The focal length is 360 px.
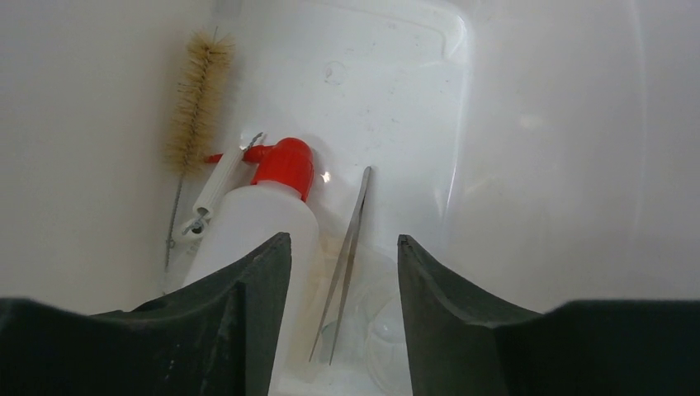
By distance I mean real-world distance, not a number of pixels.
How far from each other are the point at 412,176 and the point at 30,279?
200 mm

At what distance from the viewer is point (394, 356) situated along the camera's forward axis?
0.244 metres

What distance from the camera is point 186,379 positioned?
0.060 meters

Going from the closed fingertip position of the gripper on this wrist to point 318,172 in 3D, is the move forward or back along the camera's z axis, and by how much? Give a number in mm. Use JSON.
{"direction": "forward", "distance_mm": 90}

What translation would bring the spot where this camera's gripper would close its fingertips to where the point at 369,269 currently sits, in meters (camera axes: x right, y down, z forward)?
(0.014, 0.031, 0.092)

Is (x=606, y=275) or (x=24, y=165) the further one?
(x=606, y=275)

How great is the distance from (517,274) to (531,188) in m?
0.061

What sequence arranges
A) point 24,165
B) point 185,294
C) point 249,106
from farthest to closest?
1. point 249,106
2. point 24,165
3. point 185,294

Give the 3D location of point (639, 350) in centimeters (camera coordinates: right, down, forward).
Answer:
(2.4, 1.3, 3.0)

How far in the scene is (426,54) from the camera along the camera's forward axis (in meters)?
0.245

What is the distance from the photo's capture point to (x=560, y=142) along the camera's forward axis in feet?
0.833

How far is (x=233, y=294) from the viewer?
0.083 metres

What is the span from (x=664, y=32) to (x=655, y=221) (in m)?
0.133

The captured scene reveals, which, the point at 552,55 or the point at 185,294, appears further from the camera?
the point at 552,55

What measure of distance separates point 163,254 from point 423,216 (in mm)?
176

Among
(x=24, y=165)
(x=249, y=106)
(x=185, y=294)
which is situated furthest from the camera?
(x=249, y=106)

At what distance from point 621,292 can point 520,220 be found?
0.091 meters

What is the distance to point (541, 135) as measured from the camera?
253 mm

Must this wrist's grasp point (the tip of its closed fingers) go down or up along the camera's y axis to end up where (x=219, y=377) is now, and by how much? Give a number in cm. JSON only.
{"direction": "down", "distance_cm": 1.8}

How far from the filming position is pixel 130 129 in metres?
0.181

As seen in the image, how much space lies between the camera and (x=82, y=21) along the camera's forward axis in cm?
14.5

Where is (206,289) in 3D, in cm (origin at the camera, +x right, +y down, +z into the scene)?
(-3.6, 2.3, 8.7)

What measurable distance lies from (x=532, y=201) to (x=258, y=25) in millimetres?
224

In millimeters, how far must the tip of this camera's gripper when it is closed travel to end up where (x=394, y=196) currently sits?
100

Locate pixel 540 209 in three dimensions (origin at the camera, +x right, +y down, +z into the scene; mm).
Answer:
(130, 9, 252)

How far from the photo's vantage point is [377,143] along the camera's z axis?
242mm

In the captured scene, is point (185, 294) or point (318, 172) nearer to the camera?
point (185, 294)
